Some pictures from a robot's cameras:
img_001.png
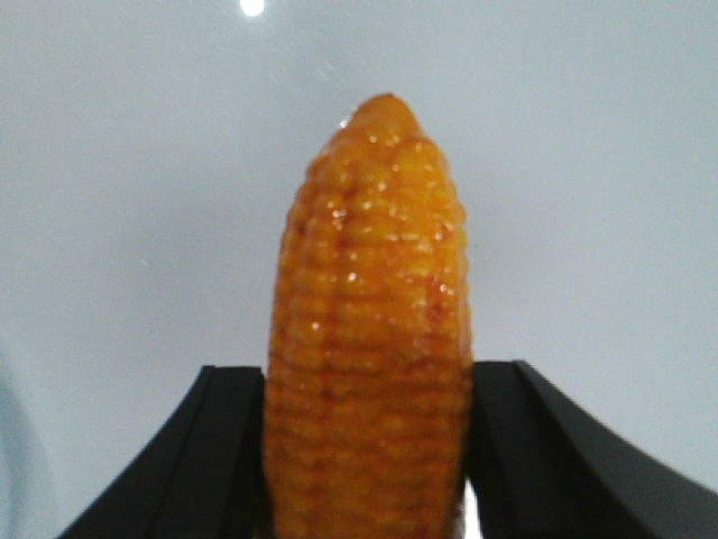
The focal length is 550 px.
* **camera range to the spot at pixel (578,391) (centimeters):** 21.9
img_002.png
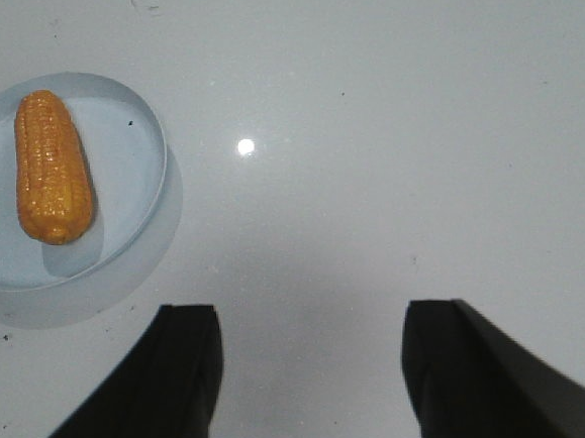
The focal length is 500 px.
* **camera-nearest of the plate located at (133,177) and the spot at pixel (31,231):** spot at pixel (31,231)
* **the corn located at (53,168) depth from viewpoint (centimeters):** 35.3
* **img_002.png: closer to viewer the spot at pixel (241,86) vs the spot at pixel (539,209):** spot at pixel (539,209)
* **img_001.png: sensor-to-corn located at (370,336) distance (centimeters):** 9.0
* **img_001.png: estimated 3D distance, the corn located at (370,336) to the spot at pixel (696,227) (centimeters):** 18.7
